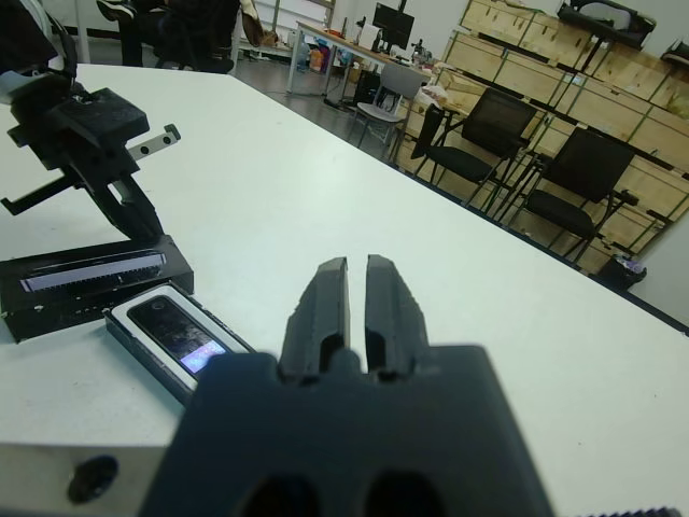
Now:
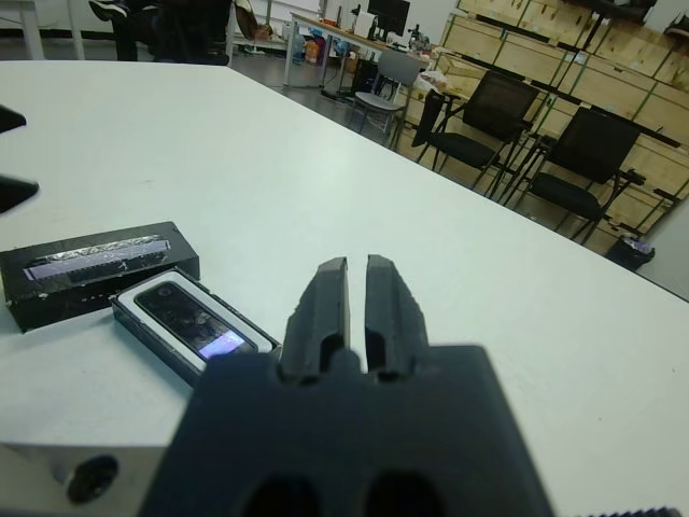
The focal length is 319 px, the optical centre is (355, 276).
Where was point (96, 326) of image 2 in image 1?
[88, 338]
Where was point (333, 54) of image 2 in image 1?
[337, 63]
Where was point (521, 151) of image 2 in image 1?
[518, 167]
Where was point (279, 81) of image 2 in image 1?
[282, 87]
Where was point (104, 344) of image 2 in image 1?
[96, 356]
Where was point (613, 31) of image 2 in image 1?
[611, 55]
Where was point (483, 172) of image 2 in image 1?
[480, 187]
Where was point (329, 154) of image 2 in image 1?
[327, 168]
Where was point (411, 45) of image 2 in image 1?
[414, 59]
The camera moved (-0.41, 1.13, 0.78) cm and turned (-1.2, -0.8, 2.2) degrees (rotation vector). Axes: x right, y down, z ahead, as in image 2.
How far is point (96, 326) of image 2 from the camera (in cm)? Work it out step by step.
Match in image 1: (88, 338)
Lens distortion: small
With the camera's turn undone = (88, 338) rotated by (1.2, 0.8, -2.2) degrees = (99, 340)
Parallax in y = 340 - 326 = 14 px
Pixels from centre = 340 - 276 = 64 px
Depth = (focal length · move down - pixels from centre · move ahead) / parallax = (319 · 1.13 - 64 · 0.78) / 14 = (360.47 - 49.92) / 14 = 310.55 / 14 = 22.2 cm
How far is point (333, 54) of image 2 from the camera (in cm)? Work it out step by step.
Match in image 1: (337, 63)
Lens distortion: small
With the camera's turn undone = (337, 63) rotated by (1.2, 0.8, -2.2) degrees = (333, 54)
Parallax in x = 333 - 333 = 0 px, too small to triangulate
Depth by eye ≈ 474.7 cm
